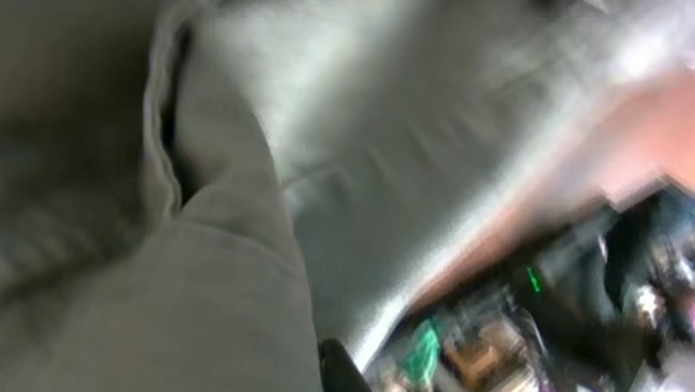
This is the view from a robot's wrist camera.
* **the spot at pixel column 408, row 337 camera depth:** 43 centimeters.
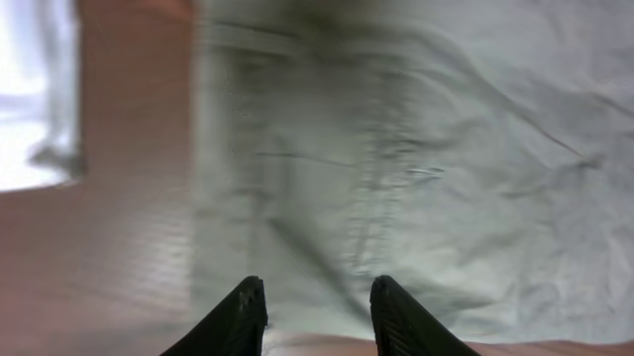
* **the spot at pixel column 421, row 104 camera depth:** 23 centimeters.
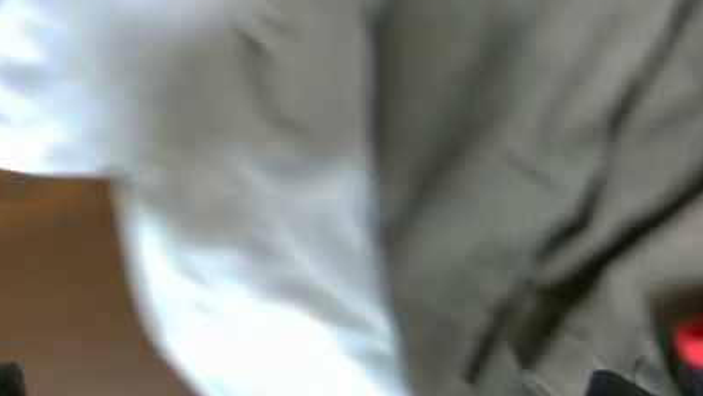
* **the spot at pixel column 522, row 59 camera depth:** 21 centimeters.
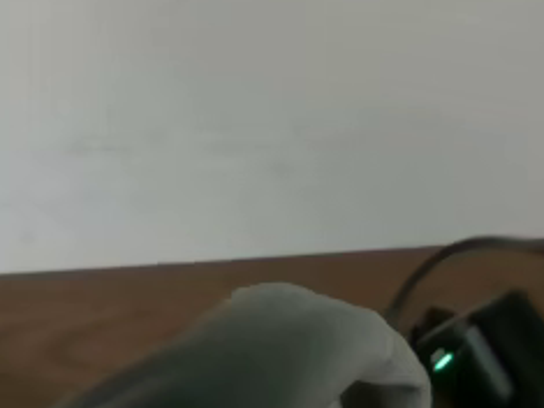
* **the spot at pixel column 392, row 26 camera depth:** 68 centimeters.
